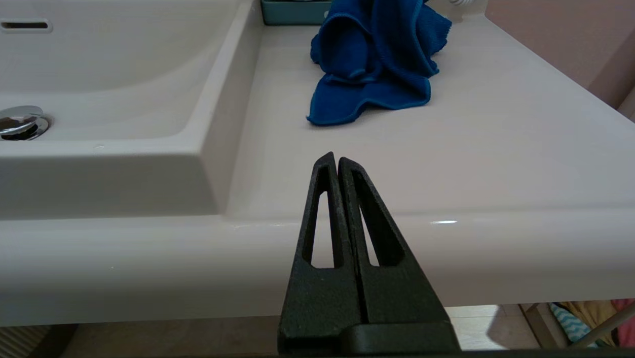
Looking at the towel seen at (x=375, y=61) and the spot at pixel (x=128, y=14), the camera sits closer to the towel seen at (x=375, y=61).
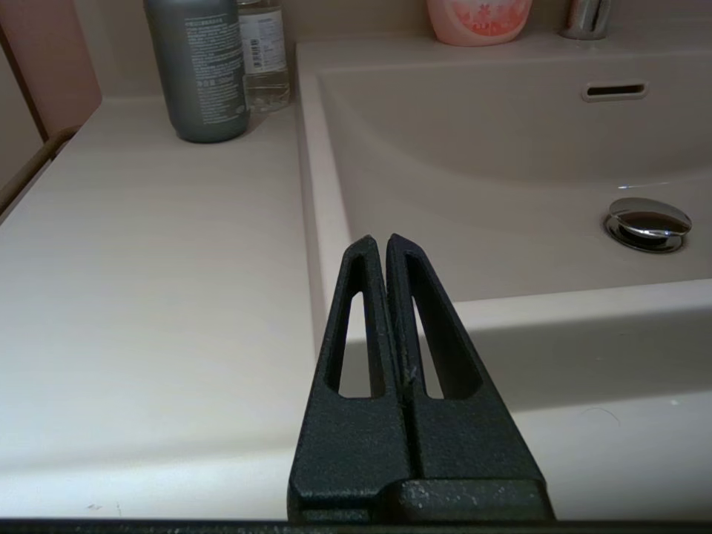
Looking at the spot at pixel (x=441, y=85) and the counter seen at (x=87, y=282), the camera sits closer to the counter seen at (x=87, y=282).
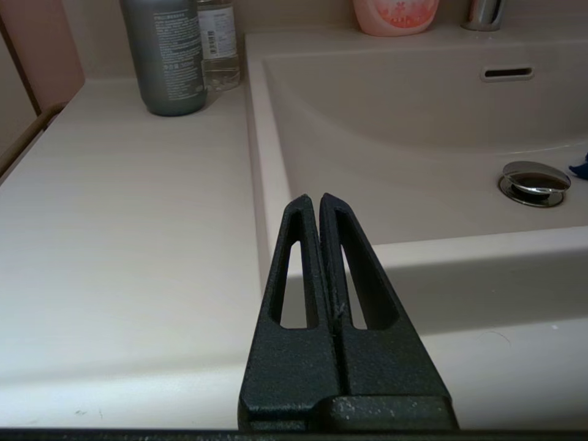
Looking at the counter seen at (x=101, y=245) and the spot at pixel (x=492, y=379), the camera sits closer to the spot at pixel (x=492, y=379).
